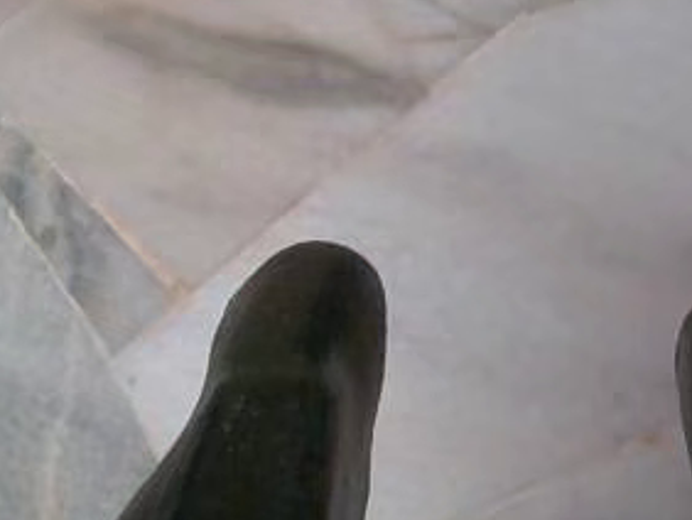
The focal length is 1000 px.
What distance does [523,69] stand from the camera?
694mm

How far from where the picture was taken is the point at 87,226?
2.189ft

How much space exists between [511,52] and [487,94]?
0.041m

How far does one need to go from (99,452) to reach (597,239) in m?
0.327

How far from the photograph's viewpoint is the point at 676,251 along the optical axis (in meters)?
0.612

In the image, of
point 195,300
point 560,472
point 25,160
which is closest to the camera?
point 560,472

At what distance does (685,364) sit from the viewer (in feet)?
0.328

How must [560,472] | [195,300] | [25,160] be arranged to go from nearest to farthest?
[560,472] → [195,300] → [25,160]

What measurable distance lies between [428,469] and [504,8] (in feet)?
1.158

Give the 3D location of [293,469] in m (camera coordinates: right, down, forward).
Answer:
(-0.003, 0.014, 0.067)

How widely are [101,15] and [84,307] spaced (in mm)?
242

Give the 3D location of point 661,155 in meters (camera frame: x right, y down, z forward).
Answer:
(0.211, -0.070, 0.648)

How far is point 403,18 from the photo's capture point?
0.730 m

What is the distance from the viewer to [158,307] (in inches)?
24.90

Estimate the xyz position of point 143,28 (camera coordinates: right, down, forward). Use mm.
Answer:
(-146, -169, 747)

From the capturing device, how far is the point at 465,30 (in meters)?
0.718

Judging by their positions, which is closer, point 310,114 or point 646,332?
point 646,332

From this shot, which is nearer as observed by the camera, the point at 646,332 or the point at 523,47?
the point at 646,332

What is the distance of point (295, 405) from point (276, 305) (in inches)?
0.79

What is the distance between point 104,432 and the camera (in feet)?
1.958

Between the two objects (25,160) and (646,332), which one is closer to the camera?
(646,332)

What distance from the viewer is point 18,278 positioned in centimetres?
65.3

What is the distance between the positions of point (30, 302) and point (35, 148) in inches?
4.68
